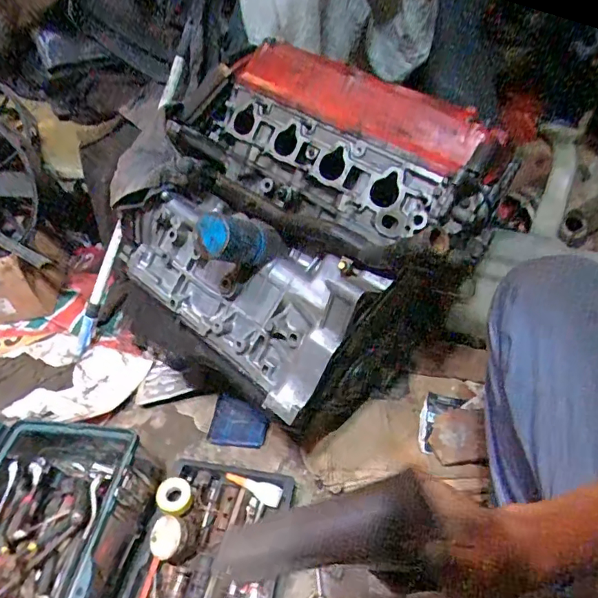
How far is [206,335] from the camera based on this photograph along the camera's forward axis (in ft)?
2.430

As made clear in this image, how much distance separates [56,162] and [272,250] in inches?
25.53

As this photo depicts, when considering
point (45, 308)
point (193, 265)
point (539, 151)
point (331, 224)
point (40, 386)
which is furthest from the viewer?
point (45, 308)

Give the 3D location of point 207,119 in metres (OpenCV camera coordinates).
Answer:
(-0.150, -0.296, 0.784)

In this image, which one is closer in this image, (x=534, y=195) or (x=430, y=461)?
(x=430, y=461)

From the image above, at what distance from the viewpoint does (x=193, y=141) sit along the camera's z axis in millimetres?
757

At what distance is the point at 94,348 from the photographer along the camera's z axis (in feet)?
3.412

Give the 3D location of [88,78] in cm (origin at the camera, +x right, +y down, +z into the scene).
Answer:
(-49.7, -52.1, 112.3)

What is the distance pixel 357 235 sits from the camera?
62.5cm

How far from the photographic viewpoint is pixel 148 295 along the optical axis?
0.817m

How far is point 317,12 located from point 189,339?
53.5 cm

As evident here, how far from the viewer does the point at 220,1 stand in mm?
749

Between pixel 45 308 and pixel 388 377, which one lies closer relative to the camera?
pixel 388 377

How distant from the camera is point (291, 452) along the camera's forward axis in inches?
33.89

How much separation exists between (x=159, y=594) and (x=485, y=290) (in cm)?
70.4

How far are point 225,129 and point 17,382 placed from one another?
0.667 metres

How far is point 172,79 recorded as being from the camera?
0.879 meters

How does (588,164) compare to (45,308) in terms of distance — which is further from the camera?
(45,308)

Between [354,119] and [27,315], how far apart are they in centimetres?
86.8

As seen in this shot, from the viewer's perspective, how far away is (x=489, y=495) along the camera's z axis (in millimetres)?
757

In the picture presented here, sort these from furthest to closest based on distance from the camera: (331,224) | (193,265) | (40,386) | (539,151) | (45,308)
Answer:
(45,308) > (40,386) > (539,151) > (193,265) > (331,224)

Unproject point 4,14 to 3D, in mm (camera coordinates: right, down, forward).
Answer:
(-660, -637, 1067)

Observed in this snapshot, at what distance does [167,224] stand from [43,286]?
489mm
